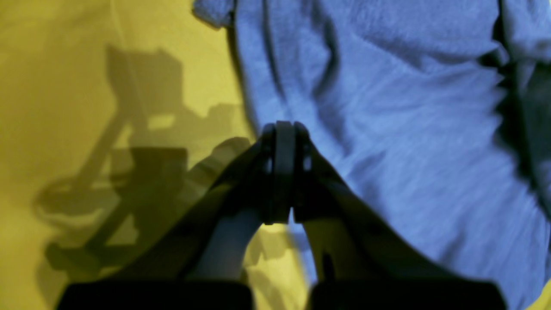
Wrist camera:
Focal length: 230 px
Prompt: depth of the spot at <21, 55>
In cm, please. Leave out the unit.
Response: 13.8

Prompt: depth of the spot at <255, 95>
In cm, please. Leave out the unit.
Response: 17.1

Prompt: depth of the spot at <487, 241>
In cm, please. Leave out the unit.
Response: 23.2

